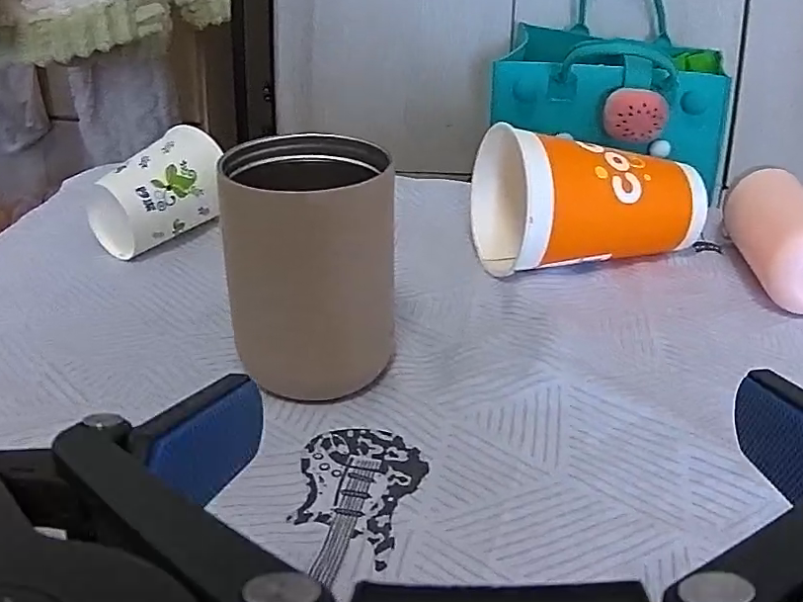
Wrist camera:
Query: If you packed items into a bag while scanning the picture left to right, would the pink bottle at pixel [791, 243] go in after the orange paper cup at pixel [549, 199]?
Result: Yes.
Query: If a robot told to pick up whichever of the pink bottle at pixel [791, 243] or the tan cylindrical cup at pixel [302, 204] is on the right grabbed the wrong one, which did it grab?
Result: The tan cylindrical cup.
Query: Keeping the orange paper cup at pixel [549, 199] visible while masking the tan cylindrical cup at pixel [302, 204], from which side of the image should a card slide in: left or right?
Result: Left.
Query: If the pink bottle at pixel [791, 243] and the tan cylindrical cup at pixel [302, 204] were towed in a line straight toward the camera, would the pink bottle at pixel [791, 243] be in front?
Result: No.
Query: If a photographer sorted just the orange paper cup at pixel [549, 199] and the tan cylindrical cup at pixel [302, 204] into near and far layers, would the orange paper cup at pixel [549, 199] go in the background or the foreground?
Result: The background.
Query: To push the grey patterned cloth at pixel [549, 422] off the nearer of the photo's left and right edges, which side of it do I poke, left or right?
Result: Left.
